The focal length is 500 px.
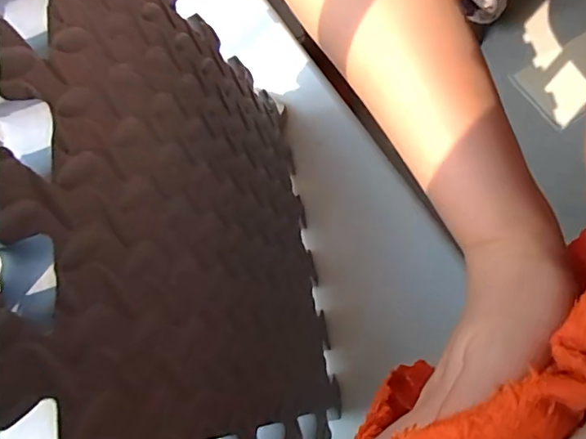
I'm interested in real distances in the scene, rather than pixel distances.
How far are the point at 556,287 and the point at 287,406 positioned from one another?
190 millimetres

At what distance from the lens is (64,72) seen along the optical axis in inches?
8.76

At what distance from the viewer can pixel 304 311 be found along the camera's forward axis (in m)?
0.398

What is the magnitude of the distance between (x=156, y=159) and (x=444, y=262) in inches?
11.31

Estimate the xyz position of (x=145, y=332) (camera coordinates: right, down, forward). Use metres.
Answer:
(-0.059, 0.046, 0.217)

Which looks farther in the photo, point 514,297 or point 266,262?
point 266,262

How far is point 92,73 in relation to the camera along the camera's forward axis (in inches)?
9.41

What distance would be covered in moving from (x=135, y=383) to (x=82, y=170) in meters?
0.086

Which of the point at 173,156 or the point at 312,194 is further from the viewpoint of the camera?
the point at 312,194

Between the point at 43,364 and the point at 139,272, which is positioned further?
the point at 139,272

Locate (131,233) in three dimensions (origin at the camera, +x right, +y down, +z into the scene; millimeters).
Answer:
(-68, 6, 230)

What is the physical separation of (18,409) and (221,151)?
0.212m

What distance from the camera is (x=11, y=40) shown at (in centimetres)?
20.1

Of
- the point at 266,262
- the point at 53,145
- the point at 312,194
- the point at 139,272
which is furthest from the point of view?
the point at 312,194

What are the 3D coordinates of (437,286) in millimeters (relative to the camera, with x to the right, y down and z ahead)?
(134, 62, 448)

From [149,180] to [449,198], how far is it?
0.144 meters

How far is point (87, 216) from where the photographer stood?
208mm

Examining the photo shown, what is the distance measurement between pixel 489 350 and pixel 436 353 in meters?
0.268

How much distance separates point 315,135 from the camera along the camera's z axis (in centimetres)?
50.4

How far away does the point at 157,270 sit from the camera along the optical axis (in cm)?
23.9

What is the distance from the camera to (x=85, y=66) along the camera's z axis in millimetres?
236

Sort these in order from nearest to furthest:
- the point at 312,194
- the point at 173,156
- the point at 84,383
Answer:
the point at 84,383, the point at 173,156, the point at 312,194

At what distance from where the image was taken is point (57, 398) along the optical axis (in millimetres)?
171
